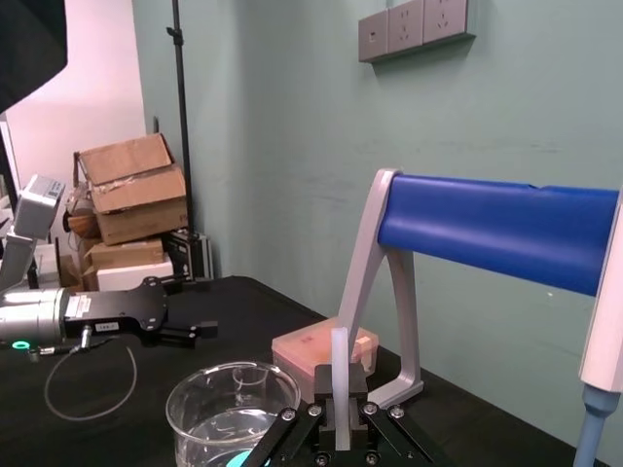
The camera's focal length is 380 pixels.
depth at pixel <70, 325> (inches): 14.9
less depth (pixel <449, 203> vs pixel <499, 86>): pixel <449, 203>
distance from camera to the rod near <338, 375> (inches): 6.1
